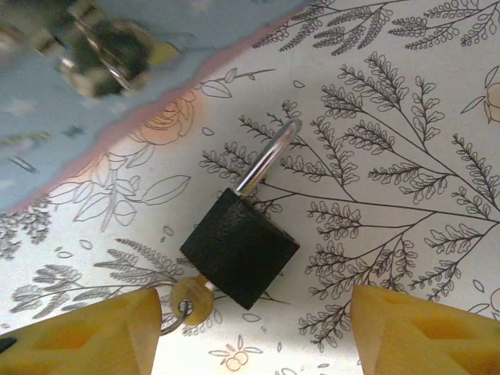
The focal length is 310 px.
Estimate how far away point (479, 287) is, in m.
0.103
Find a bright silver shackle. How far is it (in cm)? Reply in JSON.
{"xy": [266, 161], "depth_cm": 11.2}
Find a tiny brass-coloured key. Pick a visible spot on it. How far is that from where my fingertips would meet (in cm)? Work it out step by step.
Where the fingertips would meet: pixel (256, 303), depth ≈ 9.3 cm
Tiny brass-coloured key: pixel (192, 297), depth ≈ 11.1 cm
Ahead = object depth - fingertip depth = 11.1 - 9.3 = 1.8 cm
Right of the fingertips ≈ -2.3 cm
Down from the fingertips ≈ 0.4 cm
Straight-line distance = √(ahead² + right² + down²) = √(1.8² + (-2.3)² + 0.4²) = 2.9 cm
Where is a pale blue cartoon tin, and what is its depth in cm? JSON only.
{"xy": [47, 117], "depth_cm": 12.2}
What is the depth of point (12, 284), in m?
0.123
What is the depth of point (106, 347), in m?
0.062
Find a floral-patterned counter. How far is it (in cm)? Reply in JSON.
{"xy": [406, 156], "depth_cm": 10.7}
